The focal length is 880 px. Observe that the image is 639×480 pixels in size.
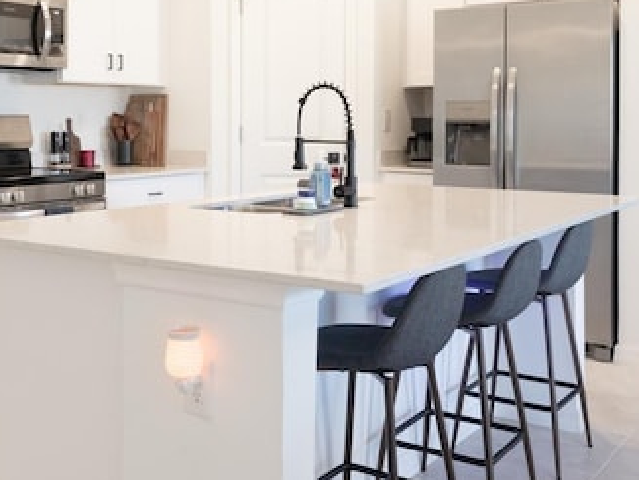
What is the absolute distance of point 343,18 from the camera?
5090mm

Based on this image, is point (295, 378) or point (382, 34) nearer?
point (295, 378)

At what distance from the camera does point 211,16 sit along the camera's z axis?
4.94 meters

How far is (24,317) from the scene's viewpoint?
223 centimetres

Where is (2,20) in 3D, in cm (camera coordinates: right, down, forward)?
(-153, -106, 406)

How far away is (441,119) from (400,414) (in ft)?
7.62

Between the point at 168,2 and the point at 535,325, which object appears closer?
the point at 535,325

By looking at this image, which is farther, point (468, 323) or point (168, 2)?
point (168, 2)

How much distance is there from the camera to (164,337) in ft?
6.34

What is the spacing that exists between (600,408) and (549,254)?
0.67 meters

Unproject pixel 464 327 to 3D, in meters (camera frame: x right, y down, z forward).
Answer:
(0.41, 0.25, 2.63)

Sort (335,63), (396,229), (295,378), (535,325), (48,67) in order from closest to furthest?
(295,378) < (396,229) < (535,325) < (48,67) < (335,63)

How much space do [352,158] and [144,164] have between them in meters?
2.46

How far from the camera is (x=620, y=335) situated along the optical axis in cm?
457

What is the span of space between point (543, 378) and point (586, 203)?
65 centimetres

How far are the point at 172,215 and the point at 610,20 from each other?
2.70 m

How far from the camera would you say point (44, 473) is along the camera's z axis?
2.23 metres

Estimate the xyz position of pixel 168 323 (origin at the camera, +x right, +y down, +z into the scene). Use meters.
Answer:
(-0.33, 0.18, 1.92)

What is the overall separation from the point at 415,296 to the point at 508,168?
2.68 m

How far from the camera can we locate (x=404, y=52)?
5377 mm

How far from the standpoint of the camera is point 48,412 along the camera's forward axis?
221cm

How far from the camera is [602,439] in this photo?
3.49 meters

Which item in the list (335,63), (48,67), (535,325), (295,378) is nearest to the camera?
(295,378)
